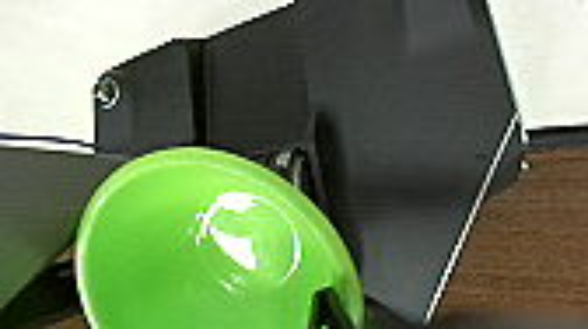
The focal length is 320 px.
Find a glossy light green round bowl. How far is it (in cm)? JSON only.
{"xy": [218, 246], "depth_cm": 17.1}
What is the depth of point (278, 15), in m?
0.505
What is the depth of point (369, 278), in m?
0.366
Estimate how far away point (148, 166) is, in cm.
11.9
